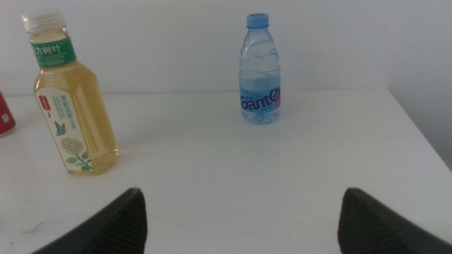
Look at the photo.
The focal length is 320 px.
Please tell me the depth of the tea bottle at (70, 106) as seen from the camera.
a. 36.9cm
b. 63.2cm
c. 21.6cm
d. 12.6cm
a
